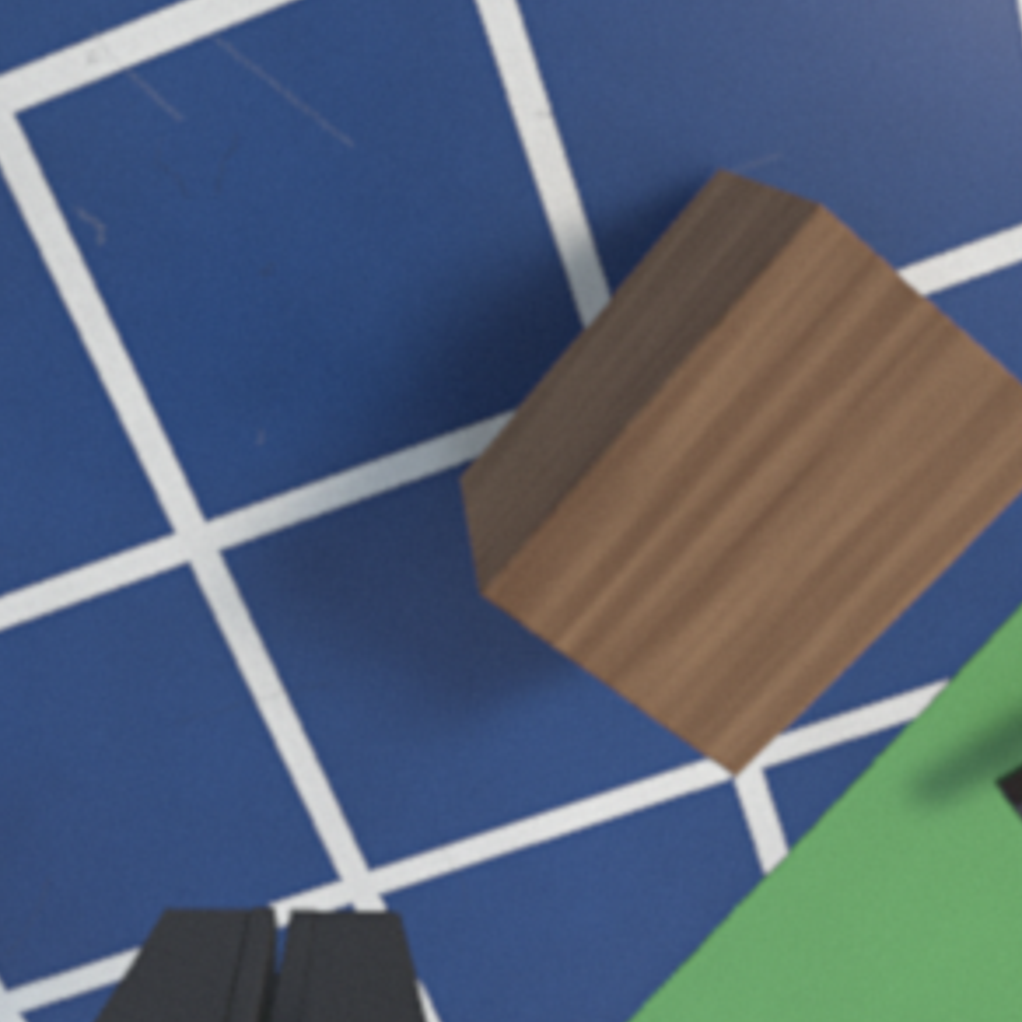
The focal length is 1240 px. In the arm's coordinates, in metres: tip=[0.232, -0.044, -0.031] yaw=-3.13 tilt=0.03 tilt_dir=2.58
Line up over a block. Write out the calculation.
Block: pixel (747, 470)
Where the gripper would land: (324, 619)
Error right in the image ≈ 0.042 m
Error up in the image ≈ 0.033 m
Image right, in the arm's axes = (cos(yaw), sin(yaw)) = (cos(-3.13), sin(-3.13)) = (-1.000, -0.012)
Image up, in the arm's axes = (-sin(yaw), cos(yaw)) = (0.012, -1.000)
Move = error right × image right + error up × image up = 0.042 × (-1.000, -0.012) + 0.033 × (0.012, -1.000) = (-0.042, -0.034) m
New position = tip + move = (0.232, -0.044) + (-0.042, -0.034) = (0.190, -0.078) m
Distance to move = √((-0.042)² + (-0.034)²) = 0.054 m
Lined up to begin with (within 0.02 m)? 0.054 ≥ 0.02, so no
